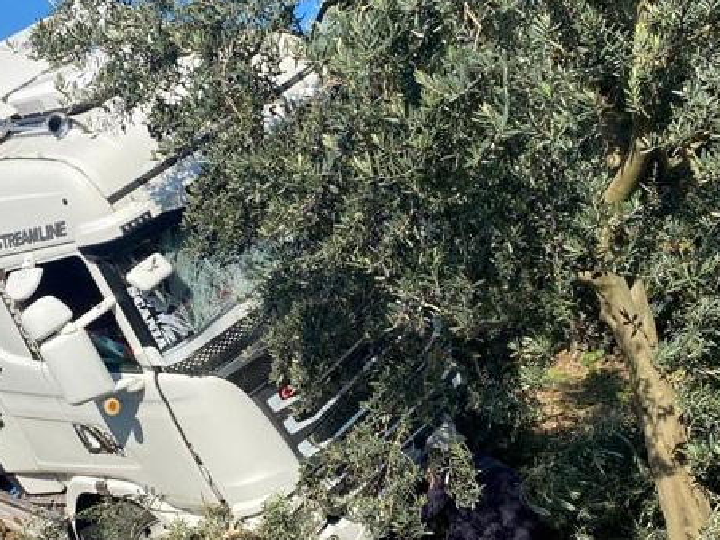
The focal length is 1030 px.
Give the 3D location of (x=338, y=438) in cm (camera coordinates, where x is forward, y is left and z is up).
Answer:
(532, 11, -87)

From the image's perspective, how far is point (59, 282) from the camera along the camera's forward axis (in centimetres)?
569

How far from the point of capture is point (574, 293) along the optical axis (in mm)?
4459

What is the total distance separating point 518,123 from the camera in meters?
3.50

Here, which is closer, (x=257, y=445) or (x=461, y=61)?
(x=461, y=61)

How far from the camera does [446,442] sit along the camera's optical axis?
4.88 metres

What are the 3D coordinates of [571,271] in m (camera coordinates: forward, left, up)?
(3.98, -0.79, -0.01)

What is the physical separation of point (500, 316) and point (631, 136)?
99 centimetres

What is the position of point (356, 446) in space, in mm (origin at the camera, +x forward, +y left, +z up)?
(4710, 19, -806)

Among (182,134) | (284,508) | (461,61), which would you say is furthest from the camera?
(284,508)

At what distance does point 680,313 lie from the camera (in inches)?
173

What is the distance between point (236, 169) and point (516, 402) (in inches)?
75.9

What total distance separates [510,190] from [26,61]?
14.0 ft

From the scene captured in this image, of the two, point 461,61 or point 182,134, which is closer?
point 461,61

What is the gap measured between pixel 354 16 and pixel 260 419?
8.58 feet

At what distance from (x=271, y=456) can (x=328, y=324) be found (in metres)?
1.23

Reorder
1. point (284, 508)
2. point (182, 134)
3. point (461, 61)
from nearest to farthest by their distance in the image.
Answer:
point (461, 61) < point (182, 134) < point (284, 508)

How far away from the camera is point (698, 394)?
4.29 metres

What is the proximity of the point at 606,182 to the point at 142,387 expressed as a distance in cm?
286

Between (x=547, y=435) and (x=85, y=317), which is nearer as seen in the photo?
(x=85, y=317)

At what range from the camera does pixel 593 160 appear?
12.8ft

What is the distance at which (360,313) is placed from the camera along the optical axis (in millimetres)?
4597

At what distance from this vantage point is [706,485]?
15.1ft
